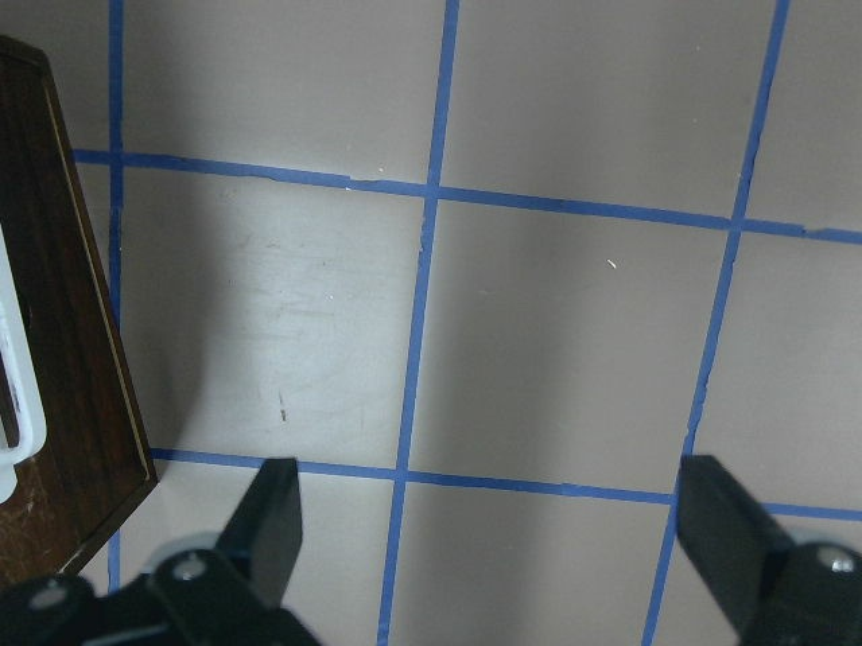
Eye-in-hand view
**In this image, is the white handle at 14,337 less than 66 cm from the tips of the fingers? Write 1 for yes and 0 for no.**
1

